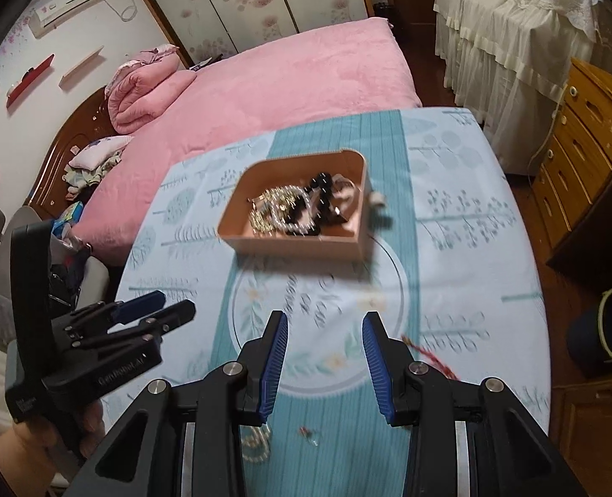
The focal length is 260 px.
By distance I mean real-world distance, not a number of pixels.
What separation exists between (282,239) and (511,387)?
0.279m

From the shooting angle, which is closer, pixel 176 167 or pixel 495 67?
pixel 176 167

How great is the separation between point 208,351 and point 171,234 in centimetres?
23.7

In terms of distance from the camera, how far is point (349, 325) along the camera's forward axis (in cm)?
24.7

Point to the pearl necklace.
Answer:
(256, 444)

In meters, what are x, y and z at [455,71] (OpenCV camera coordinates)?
(0.927, -1.152, 1.163)

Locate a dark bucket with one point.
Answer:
(608, 330)

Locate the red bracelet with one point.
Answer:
(431,357)

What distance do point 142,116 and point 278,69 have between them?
3.591 feet

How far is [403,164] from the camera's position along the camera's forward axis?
0.326m

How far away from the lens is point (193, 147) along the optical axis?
852 mm

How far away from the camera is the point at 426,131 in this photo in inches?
13.53

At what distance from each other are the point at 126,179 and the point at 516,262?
139.4 cm

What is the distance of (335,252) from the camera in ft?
0.878

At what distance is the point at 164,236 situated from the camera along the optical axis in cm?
42.9

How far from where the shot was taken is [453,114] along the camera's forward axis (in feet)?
1.139

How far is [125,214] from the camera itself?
831 millimetres

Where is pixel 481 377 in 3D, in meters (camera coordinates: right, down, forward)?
(0.160, 0.119, 0.177)

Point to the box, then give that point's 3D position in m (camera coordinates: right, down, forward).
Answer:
(296,246), at (-0.010, -0.002, 0.275)

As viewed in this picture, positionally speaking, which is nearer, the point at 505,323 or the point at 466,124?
the point at 505,323

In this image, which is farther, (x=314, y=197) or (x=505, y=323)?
(x=314, y=197)
